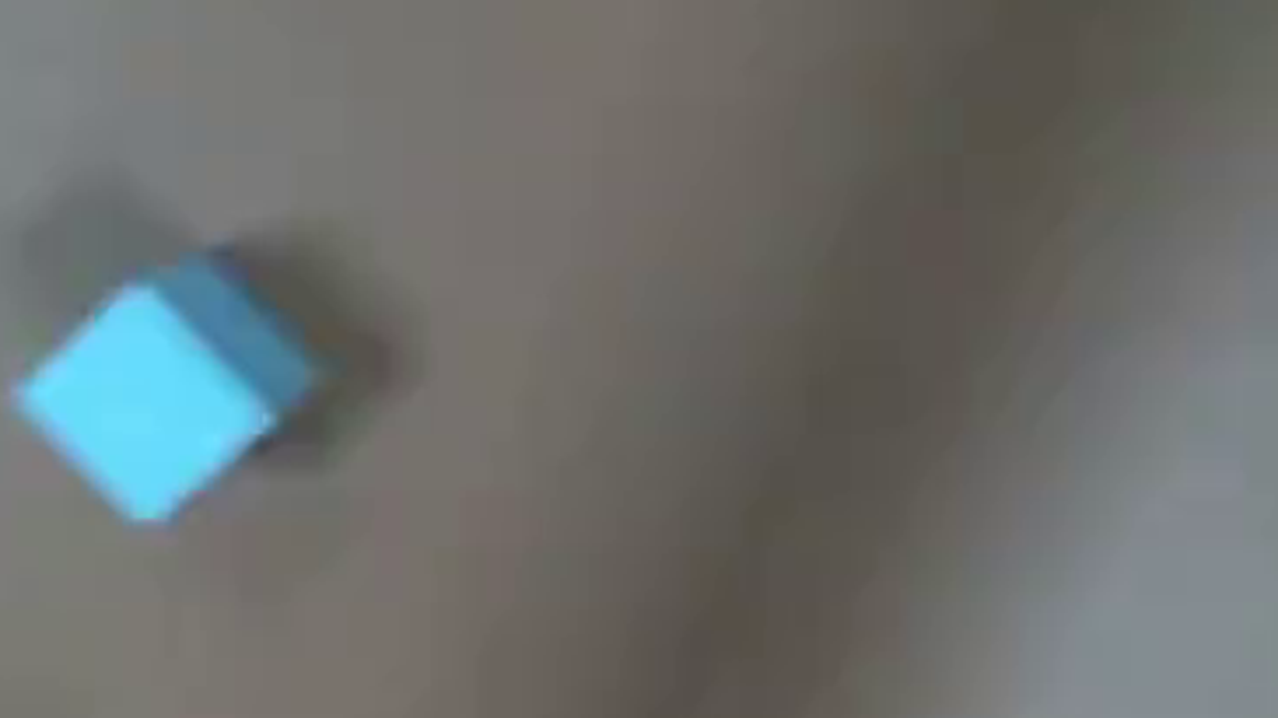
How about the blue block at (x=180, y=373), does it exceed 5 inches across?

no

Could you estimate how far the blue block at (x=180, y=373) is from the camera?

Looks like 0.432 meters.

